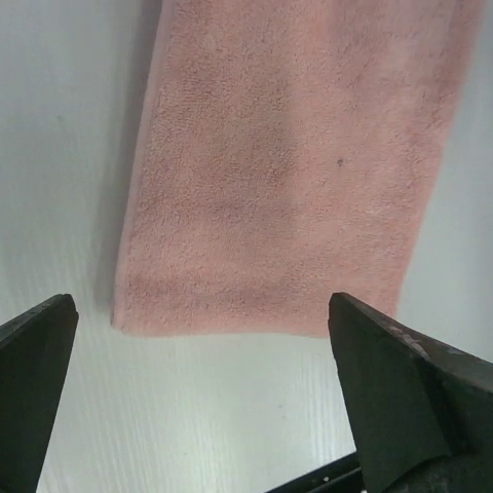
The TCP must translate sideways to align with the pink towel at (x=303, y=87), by 5 cm right.
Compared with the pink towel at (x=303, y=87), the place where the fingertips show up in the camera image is lower.
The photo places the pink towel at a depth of 23 cm.
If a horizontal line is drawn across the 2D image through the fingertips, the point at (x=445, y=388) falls below it.
